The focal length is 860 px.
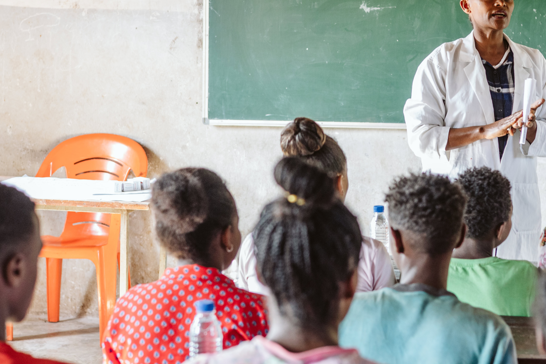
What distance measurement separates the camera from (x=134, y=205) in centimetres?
368

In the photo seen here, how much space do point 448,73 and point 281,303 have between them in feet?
7.22

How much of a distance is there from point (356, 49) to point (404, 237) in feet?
8.05

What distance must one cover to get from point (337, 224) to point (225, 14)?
10.1ft

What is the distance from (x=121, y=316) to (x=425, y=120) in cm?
181

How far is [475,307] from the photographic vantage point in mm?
1643

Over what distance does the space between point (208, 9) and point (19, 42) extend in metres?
1.04

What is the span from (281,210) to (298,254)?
0.25 feet

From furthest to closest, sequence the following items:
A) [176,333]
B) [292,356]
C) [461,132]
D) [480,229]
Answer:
[461,132]
[480,229]
[176,333]
[292,356]

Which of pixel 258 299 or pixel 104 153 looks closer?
pixel 258 299

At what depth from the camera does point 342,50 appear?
4110 millimetres

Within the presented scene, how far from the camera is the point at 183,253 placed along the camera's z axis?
6.33 ft

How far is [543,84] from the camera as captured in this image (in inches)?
129

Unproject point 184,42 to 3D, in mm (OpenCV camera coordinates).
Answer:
(-445, -703, 4316)

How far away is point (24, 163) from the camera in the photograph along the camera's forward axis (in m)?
4.58

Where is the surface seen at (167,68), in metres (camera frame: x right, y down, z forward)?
(-0.53, -0.58, 4.36)

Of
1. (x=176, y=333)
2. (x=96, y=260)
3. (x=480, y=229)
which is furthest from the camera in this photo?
(x=96, y=260)

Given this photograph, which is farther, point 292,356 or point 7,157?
point 7,157

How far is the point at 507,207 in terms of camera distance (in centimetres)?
225

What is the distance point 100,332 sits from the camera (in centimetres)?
426

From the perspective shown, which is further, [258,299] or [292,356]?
[258,299]

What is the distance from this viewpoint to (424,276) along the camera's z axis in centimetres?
172

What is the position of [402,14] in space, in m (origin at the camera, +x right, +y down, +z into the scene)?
(0.62, -0.80, 4.01)
